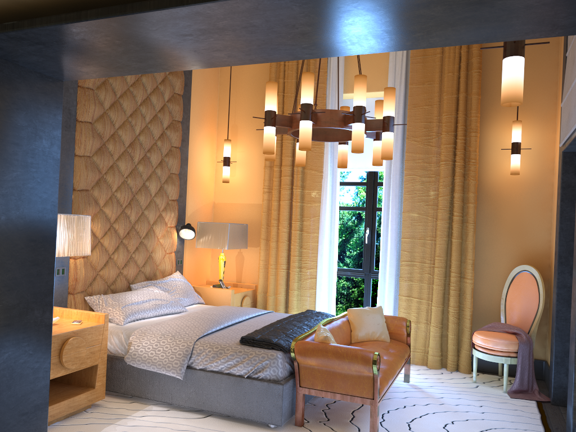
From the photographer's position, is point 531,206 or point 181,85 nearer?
point 531,206

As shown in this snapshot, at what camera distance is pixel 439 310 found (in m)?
5.16

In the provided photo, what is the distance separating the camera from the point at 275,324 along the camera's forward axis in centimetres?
409

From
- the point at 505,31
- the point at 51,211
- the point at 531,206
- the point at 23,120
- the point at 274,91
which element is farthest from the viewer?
the point at 531,206

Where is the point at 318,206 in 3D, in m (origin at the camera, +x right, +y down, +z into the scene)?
(0.35, -0.23, 5.76)

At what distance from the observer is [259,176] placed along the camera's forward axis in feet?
20.4

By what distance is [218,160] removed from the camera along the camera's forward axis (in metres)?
6.44

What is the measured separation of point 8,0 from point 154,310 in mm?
3070

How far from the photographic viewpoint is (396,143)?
544 cm

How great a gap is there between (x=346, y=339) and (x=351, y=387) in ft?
3.32

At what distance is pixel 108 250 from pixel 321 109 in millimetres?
2384

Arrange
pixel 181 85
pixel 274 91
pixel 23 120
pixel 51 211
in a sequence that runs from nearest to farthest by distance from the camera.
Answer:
1. pixel 23 120
2. pixel 51 211
3. pixel 274 91
4. pixel 181 85

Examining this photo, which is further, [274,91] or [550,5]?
[274,91]

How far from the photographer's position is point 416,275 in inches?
211

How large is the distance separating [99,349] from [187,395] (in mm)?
734

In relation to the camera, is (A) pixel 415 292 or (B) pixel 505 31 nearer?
(B) pixel 505 31

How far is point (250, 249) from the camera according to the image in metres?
6.24

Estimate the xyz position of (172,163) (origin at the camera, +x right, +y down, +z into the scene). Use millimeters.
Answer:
(-1254, -682, 5437)

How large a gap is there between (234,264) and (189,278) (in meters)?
0.61

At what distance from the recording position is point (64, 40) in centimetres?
199

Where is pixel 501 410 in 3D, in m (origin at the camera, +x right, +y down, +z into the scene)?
(1.73, 1.49, 4.03)

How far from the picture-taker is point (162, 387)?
12.3 feet

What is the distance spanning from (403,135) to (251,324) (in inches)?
106
